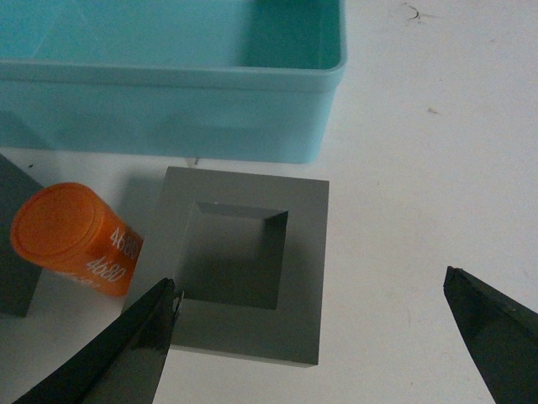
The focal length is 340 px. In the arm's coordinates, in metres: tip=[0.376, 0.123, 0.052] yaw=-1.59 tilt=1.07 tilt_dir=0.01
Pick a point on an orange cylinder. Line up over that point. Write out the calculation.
Orange cylinder: at (71, 236)
Going straight down, the gripper lands at: (293, 317)
Error right in the picture ≈ -0.111 m
Error up in the picture ≈ 0.040 m
Picture right, in the arm's axes = (cos(yaw), sin(yaw)) = (cos(-1.59), sin(-1.59)) = (-0.019, -1.000)
Picture up, in the arm's axes = (-sin(yaw), cos(yaw)) = (1.000, -0.019)
Move = error right × picture right + error up × picture up = -0.111 × (-0.019, -1.000) + 0.040 × (1.000, -0.019) = (0.042, 0.110) m
Goal = tip + move = (0.376, 0.123) + (0.042, 0.110) = (0.418, 0.233) m
Distance to move = √(0.042² + 0.110²) = 0.118 m
Lined up before moving (within 0.02 m)? 0.118 ≥ 0.02, so no
